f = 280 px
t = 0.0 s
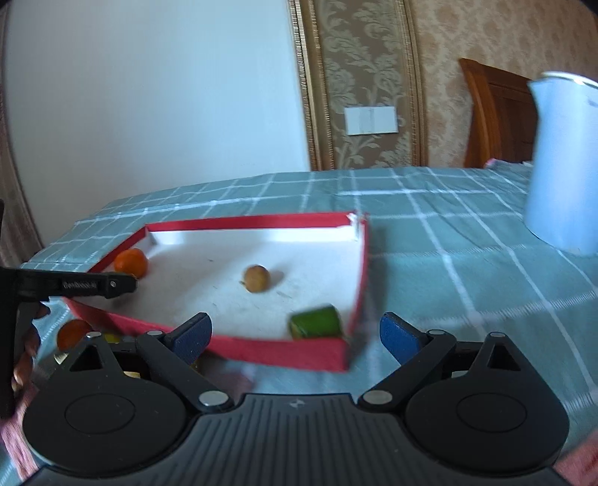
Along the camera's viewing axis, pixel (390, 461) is 3.7 centimeters out.
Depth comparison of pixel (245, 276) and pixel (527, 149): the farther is pixel (527, 149).
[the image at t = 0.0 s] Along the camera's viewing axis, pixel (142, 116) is 76.7 centimeters out.
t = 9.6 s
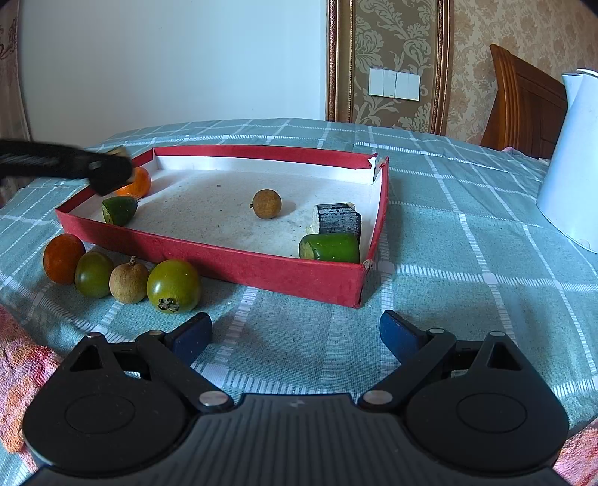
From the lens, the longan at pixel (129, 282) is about 15.7 centimeters away.
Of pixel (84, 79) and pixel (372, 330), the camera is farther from pixel (84, 79).
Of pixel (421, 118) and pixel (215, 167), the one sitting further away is pixel (421, 118).
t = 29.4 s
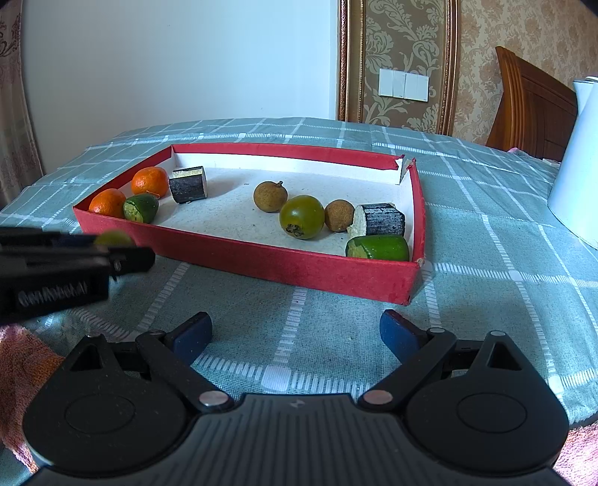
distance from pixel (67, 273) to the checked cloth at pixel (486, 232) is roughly 31.6 centimeters
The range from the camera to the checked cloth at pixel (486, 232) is 23.5 centimeters.
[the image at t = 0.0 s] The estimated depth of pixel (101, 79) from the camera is 66.8 centimeters.
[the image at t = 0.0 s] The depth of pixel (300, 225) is 33.0 centimeters.
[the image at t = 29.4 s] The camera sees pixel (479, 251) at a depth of 21.1 centimeters.
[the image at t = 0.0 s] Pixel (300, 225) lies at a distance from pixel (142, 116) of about 80.5 centimeters.
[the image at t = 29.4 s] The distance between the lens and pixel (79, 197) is 31.6 centimeters.
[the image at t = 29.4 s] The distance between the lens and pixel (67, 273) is 7.2 centimeters.
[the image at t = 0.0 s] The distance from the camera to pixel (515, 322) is 17.5 centimeters.
